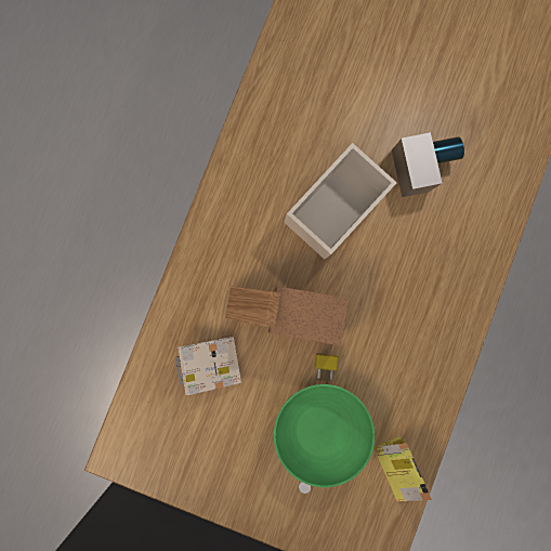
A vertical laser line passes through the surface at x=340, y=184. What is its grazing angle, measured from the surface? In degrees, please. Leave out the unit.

90

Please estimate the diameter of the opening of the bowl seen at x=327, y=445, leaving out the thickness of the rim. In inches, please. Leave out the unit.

6

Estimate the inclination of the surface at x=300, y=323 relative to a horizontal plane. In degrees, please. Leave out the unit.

0

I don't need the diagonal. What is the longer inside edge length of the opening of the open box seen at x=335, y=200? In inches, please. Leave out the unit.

5

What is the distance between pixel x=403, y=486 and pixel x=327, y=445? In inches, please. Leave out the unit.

5

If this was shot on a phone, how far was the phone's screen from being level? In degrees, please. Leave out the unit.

4

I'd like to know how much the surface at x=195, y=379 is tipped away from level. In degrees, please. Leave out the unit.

29

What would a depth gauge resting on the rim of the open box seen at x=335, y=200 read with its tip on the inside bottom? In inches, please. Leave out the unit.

3

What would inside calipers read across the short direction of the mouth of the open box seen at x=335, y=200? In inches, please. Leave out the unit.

3

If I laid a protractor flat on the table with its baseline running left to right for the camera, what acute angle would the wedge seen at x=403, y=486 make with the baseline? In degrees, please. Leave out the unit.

67

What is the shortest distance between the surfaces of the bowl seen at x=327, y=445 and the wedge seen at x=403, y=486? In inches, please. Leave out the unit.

1

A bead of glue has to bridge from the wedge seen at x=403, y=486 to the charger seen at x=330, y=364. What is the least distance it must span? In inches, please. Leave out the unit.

5

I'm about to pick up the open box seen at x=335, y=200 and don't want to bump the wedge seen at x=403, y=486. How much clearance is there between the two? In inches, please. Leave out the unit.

12

